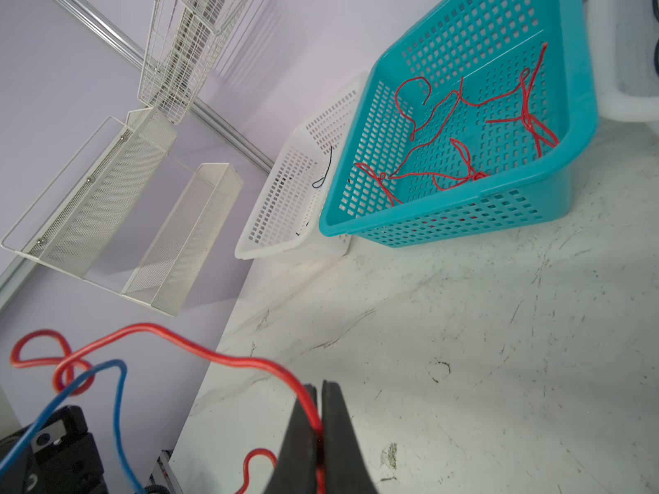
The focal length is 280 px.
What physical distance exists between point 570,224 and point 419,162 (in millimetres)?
220

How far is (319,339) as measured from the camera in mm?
413

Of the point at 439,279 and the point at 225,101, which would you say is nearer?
the point at 439,279

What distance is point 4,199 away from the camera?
484 millimetres

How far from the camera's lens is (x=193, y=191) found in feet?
2.212

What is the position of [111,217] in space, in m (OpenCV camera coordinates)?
(-0.397, -0.050, 0.485)

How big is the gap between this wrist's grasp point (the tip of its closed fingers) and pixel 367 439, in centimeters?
24.3

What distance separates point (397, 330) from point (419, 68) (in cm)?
39.8

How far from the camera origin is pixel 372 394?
1.025 feet

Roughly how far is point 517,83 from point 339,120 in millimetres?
330

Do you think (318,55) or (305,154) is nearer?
(318,55)

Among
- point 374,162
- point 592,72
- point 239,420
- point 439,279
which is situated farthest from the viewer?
point 239,420

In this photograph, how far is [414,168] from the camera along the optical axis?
0.435 meters

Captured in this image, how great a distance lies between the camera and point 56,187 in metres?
0.528

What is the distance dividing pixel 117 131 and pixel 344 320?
64.4 centimetres

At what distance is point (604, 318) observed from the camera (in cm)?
21.1

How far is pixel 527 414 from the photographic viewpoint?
0.215m

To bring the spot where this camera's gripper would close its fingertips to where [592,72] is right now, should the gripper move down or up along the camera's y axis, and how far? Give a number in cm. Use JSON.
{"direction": "up", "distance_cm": 15.2}

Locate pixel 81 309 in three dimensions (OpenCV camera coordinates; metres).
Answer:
(-0.497, 0.117, 0.535)

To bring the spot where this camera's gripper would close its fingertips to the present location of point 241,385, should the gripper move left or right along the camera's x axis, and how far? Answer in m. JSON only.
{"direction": "left", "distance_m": 0.154}

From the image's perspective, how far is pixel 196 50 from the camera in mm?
574

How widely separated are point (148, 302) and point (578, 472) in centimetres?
58.8

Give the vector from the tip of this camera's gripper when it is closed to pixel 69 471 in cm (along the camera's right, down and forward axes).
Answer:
(-15.4, 8.1, 7.0)

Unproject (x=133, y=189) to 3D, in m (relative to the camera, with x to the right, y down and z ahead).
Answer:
(-0.377, -0.104, 0.512)

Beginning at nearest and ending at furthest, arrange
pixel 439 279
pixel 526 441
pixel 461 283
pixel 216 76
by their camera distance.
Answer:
pixel 526 441
pixel 461 283
pixel 439 279
pixel 216 76

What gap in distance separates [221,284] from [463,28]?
69.9 cm

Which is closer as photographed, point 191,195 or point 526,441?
point 526,441
